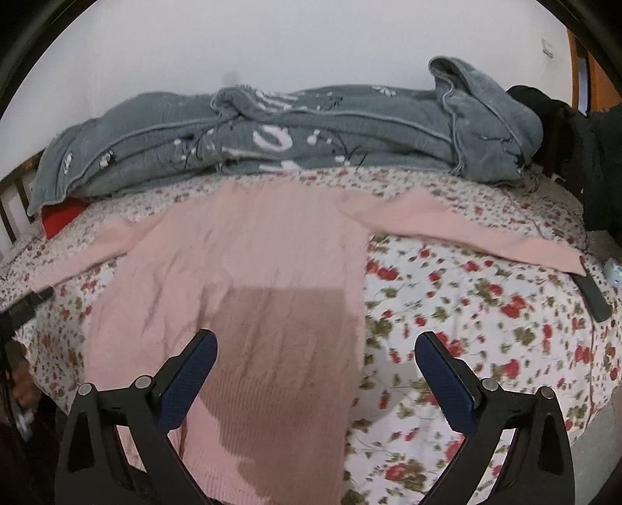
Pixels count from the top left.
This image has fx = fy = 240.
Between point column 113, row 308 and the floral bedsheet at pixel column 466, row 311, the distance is 40 centimeters.
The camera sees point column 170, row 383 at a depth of 6 centimeters.
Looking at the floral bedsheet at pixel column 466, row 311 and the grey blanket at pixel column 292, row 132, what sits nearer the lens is the floral bedsheet.
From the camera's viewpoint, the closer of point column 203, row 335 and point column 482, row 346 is point column 203, row 335.
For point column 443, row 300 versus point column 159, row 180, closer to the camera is point column 443, row 300.
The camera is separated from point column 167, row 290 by 23 centimeters.
